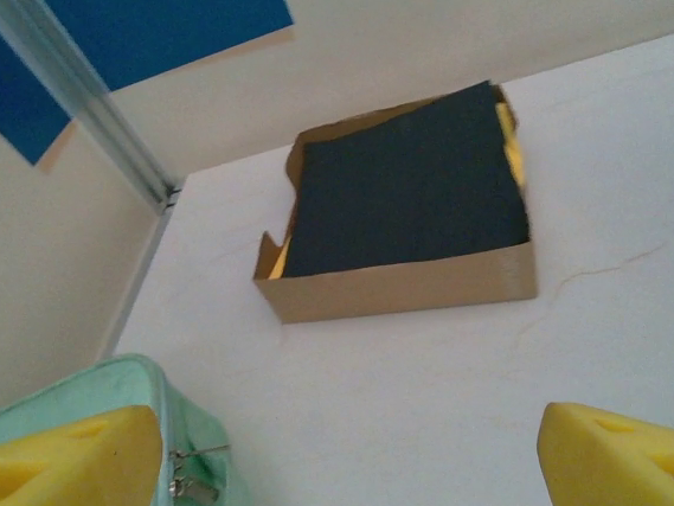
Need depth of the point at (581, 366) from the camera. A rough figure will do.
Looks like 29 cm.

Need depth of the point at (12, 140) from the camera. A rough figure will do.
Looks like 48 cm.

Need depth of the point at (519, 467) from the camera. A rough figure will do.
Looks like 26 cm.

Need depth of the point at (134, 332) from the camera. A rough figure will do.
Looks like 46 cm.

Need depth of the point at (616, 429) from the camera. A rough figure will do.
Looks like 8 cm.

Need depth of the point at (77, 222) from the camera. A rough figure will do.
Looks like 53 cm.

